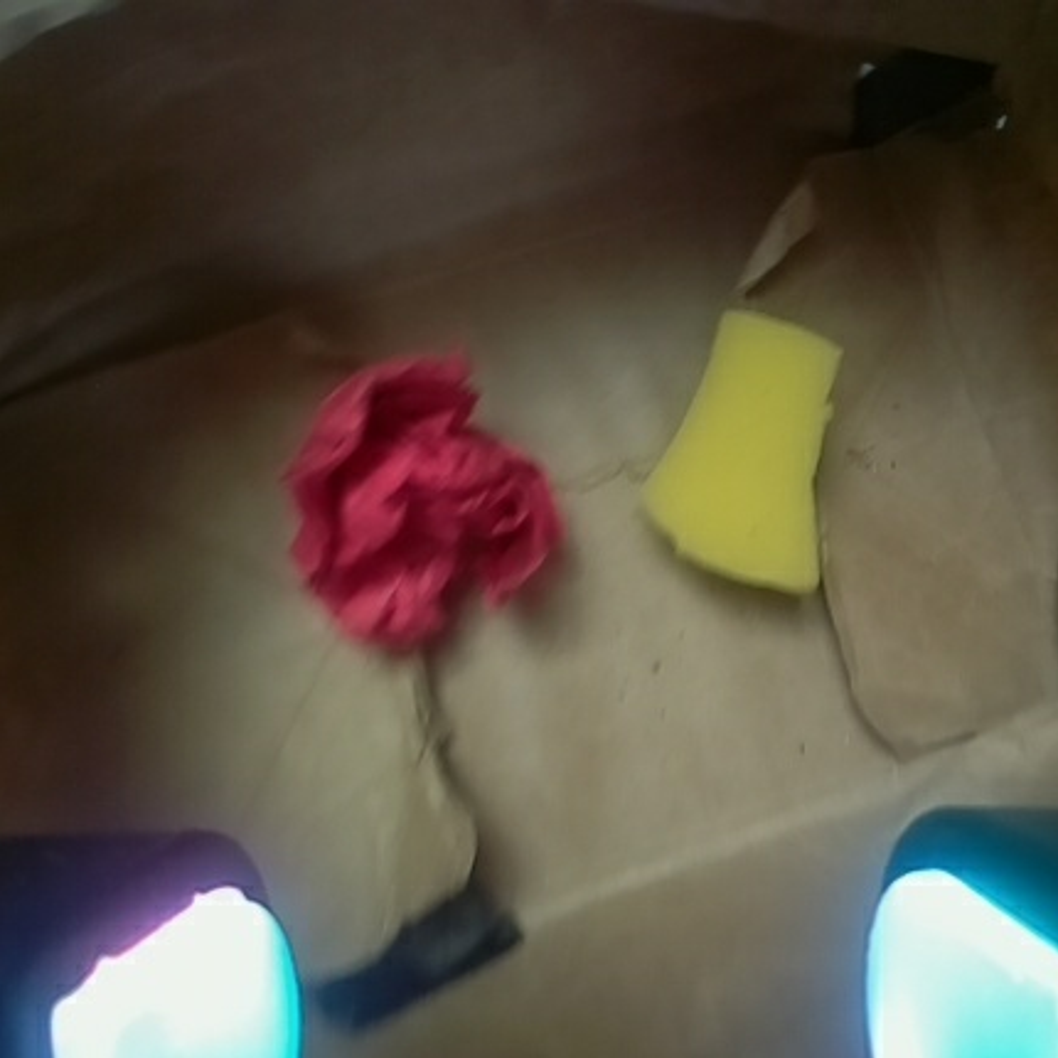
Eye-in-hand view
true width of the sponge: 31 mm
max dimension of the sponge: 56 mm
